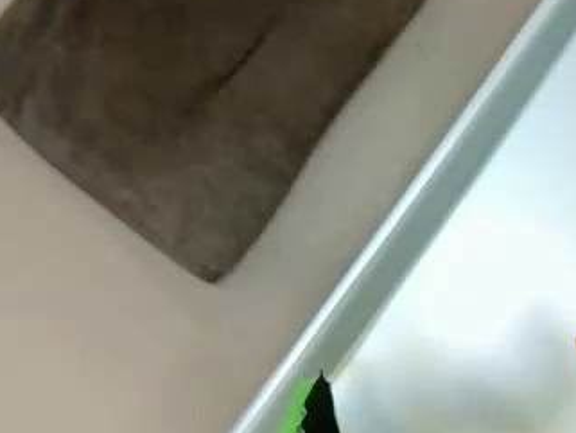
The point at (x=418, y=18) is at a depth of 25.4 centimeters.
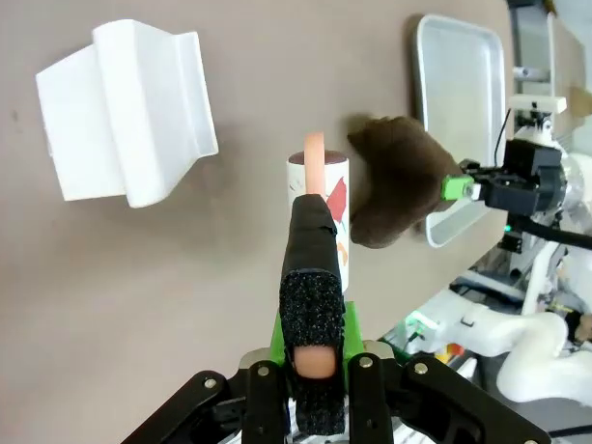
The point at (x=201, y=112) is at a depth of 27.0 centimeters.
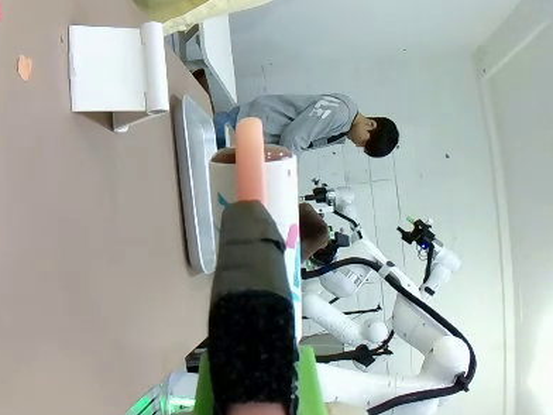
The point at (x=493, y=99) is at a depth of 362.0 centimeters.
